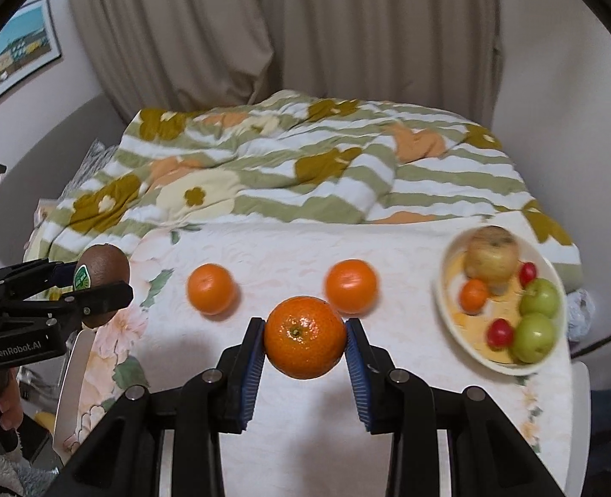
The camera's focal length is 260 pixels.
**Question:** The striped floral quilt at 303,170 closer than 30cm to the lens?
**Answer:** No.

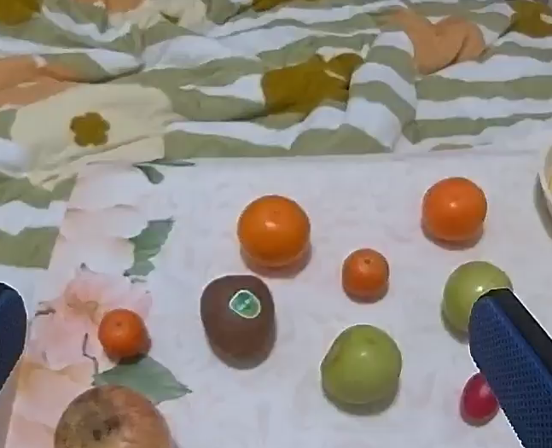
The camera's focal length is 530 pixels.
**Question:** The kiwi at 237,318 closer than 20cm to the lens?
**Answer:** No.

